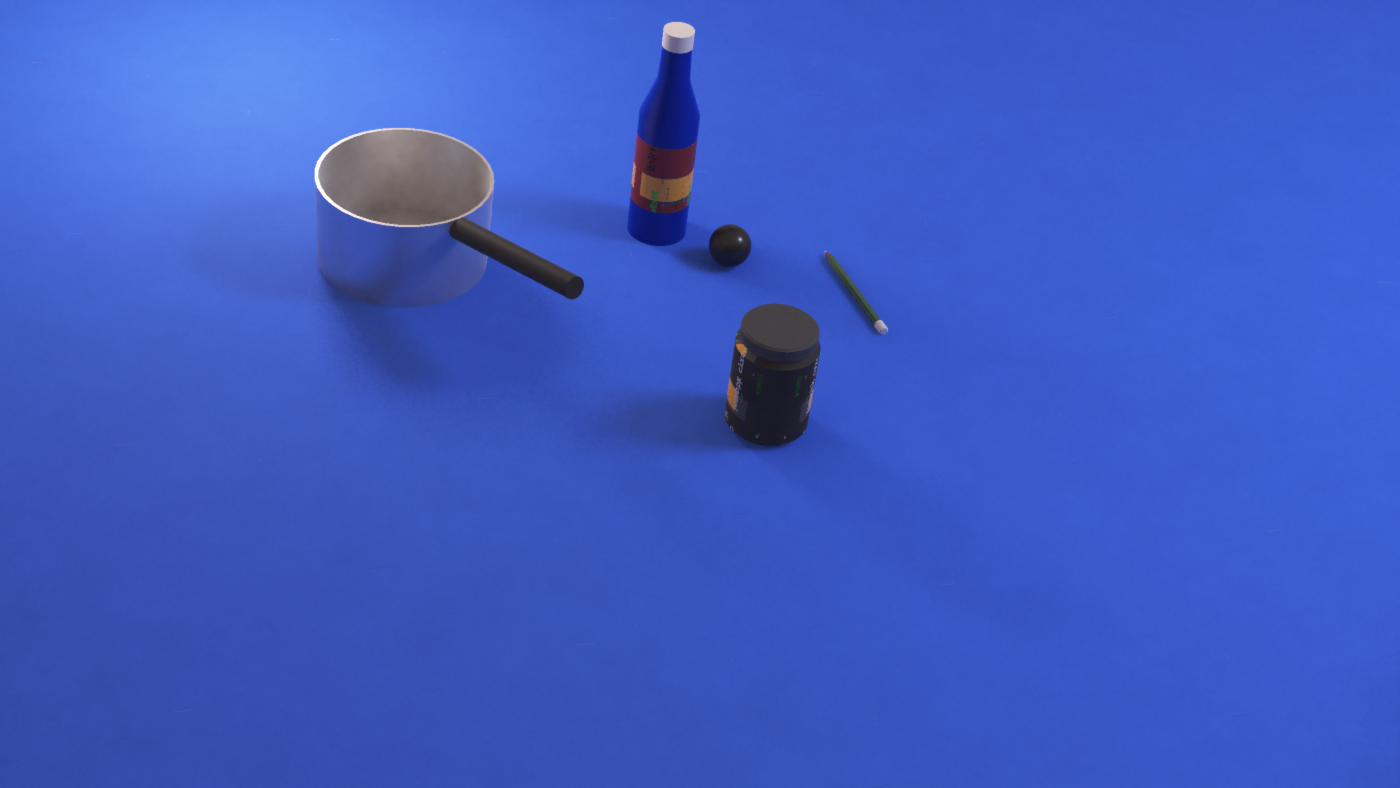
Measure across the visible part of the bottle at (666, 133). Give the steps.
Real size: about 5.9 cm
Endpoints: (637, 130), (697, 137)
Size in pixels = sqrt((697 - 637)^2 + (137 - 130)^2) = 60 px
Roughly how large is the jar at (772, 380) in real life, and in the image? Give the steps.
Real size: about 12.7 cm
Endpoints: (762, 444), (784, 304)
Size in pixels = sqrt((784 - 762)^2 + (444 - 304)^2) = 142 px
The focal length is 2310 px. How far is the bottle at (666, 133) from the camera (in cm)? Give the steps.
Depth = focal length * real size / size in pixels = 2310 * 5.9 / 60 = 227.2 cm
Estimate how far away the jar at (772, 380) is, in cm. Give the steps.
Depth = focal length * real size / size in pixels = 2310 * 12.7 / 142 = 206.6 cm
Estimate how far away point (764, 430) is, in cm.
207.3
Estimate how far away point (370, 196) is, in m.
2.297
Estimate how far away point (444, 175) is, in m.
2.287
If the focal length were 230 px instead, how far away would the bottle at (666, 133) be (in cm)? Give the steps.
Depth = focal length * real size / size in pixels = 230 * 5.9 / 60 = 22.6 cm
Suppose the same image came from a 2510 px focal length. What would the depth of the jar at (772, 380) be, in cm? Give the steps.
Depth = focal length * real size / size in pixels = 2510 * 12.7 / 142 = 224.5 cm
